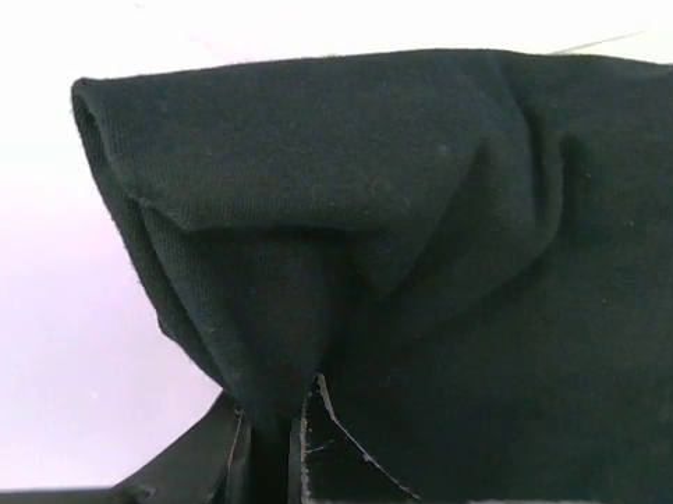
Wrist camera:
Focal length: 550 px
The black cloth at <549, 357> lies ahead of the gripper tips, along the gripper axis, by 0.01 m.
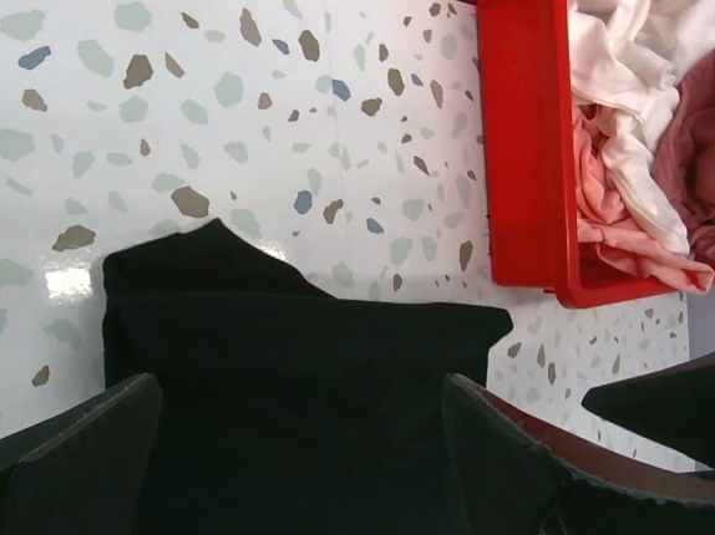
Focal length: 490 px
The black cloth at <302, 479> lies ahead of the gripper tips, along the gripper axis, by 0.03 m.
